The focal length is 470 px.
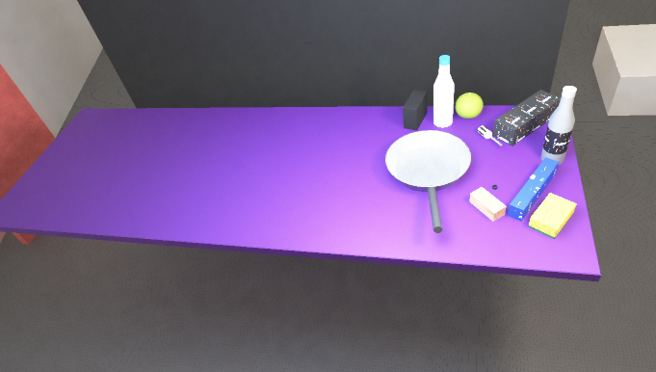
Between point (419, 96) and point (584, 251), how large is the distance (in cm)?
65.8

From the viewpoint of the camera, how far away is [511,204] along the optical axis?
118.2 centimetres

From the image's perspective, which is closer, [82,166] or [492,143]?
[492,143]

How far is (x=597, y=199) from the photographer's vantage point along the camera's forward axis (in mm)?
2240

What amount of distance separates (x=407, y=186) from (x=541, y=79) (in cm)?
82.0

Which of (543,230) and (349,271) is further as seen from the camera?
(349,271)

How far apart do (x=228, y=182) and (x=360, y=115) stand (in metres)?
0.505

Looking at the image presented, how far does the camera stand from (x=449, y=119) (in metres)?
1.483

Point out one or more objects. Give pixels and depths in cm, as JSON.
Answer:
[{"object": "box", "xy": [533, 189], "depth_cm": 120.6}, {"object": "bottle", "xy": [443, 94], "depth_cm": 141.2}]

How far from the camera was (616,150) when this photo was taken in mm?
2434

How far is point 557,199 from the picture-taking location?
3.872 feet

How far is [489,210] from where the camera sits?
47.27 inches

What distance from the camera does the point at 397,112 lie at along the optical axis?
1591mm

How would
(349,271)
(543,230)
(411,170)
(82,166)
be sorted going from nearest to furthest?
(543,230) < (411,170) < (82,166) < (349,271)

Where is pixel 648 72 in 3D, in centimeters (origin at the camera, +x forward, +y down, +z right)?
(243.0, -57.8, 163.9)

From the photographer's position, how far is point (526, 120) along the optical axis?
1.366m

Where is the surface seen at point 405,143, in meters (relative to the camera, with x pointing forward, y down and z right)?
(1.434, -0.131, 0.235)

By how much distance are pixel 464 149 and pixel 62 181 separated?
1354 mm
